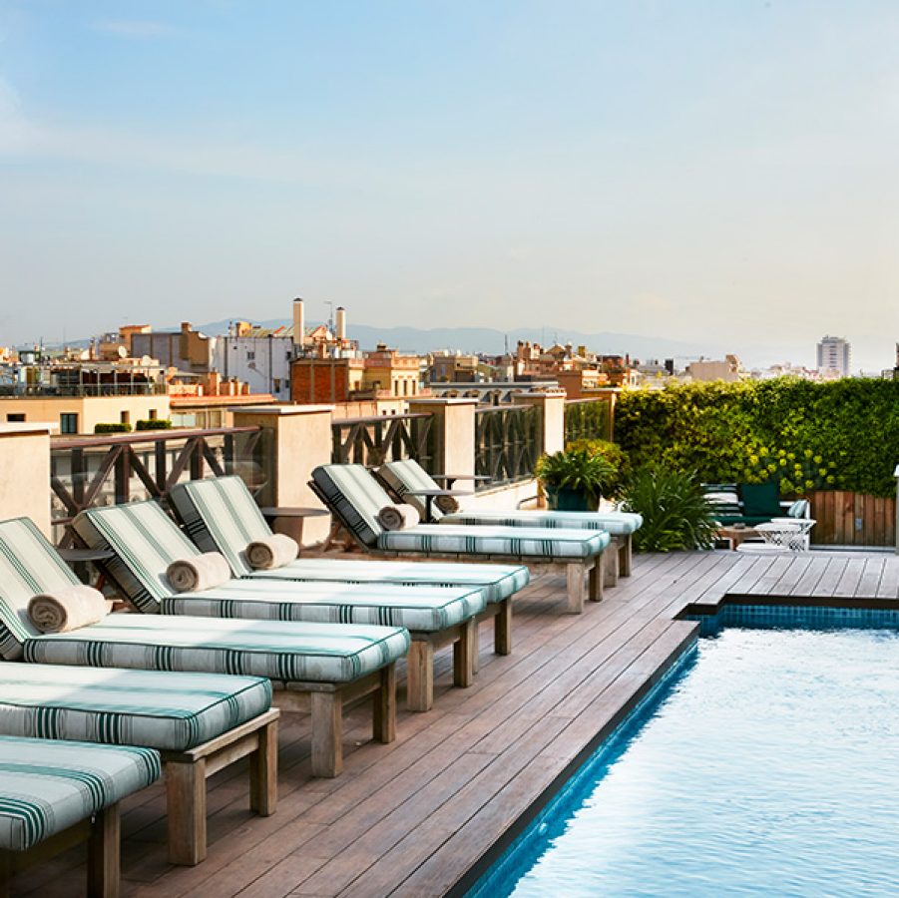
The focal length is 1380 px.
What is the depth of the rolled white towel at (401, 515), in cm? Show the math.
Endpoints: (378, 521), (419, 513)
Real span ≈ 24.0 cm
Apparent span = √((419 - 378)² + (521 - 513)²) = 42 px
Depth = focal length · real span / apparent span = 1380 · 24.0 / 42 = 788.6 cm
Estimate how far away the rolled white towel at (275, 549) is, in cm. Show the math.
Endpoints: (246, 560), (298, 544)
Real span ≈ 25.3 cm
Apparent span = √((298 - 246)² + (560 - 544)²) = 54 px
Depth = focal length · real span / apparent span = 1380 · 25.3 / 54 = 646.6 cm
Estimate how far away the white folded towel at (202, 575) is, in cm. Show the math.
Endpoints: (166, 581), (228, 565)
Real span ≈ 26.9 cm
Apparent span = √((228 - 166)² + (581 - 565)²) = 64 px
Depth = focal length · real span / apparent span = 1380 · 26.9 / 64 = 580.0 cm
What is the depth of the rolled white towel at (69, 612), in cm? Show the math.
Endpoints: (28, 620), (109, 601)
Real span ≈ 29.2 cm
Apparent span = √((109 - 28)² + (620 - 601)²) = 83 px
Depth = focal length · real span / apparent span = 1380 · 29.2 / 83 = 485.5 cm
